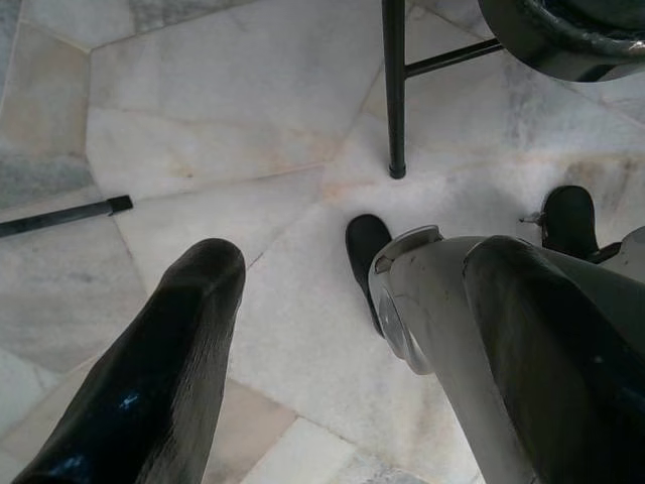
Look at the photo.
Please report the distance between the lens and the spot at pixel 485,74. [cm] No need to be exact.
58
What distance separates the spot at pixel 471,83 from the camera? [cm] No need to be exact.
58
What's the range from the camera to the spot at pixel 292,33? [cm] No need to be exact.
59
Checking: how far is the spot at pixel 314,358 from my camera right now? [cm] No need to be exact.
62
